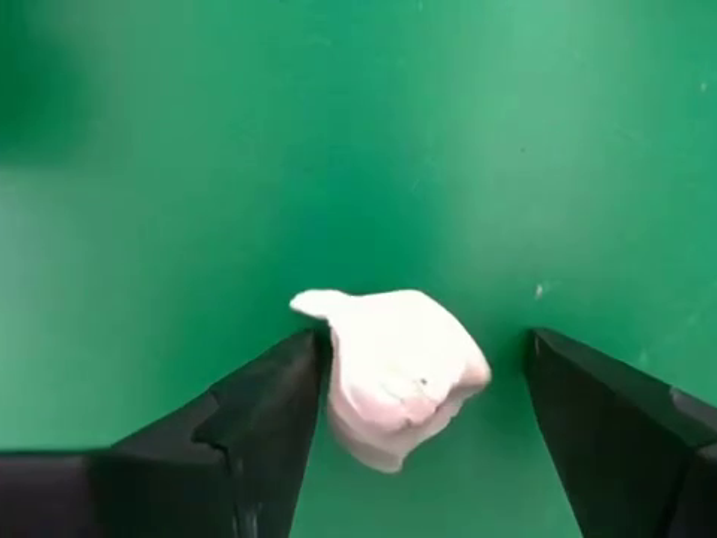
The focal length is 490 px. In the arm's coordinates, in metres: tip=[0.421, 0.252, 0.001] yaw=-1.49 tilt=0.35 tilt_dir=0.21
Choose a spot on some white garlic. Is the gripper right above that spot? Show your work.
White garlic: pixel (398, 371)
Spot straight below the gripper: (420, 352)
Offset right in the picture ≈ -0.005 m
Offset up in the picture ≈ -0.001 m
Picture right, in the arm's axes = (cos(yaw), sin(yaw)) = (cos(-1.49), sin(-1.49)) = (0.081, -0.997)
Picture up, in the arm's axes = (-sin(yaw), cos(yaw)) = (0.997, 0.081)
Move = offset right * picture right + offset up * picture up = -0.005 * (0.081, -0.997) + (-0.001) * (0.997, 0.081) = (-0.001, 0.005) m
New position = tip + move = (0.421, 0.252) + (-0.001, 0.005) = (0.420, 0.257) m
Distance to move = sqrt((-0.001)^2 + 0.005^2) = 0.005 m
Lined up (within 0.02 m)? 0.005 < 0.02, so yes
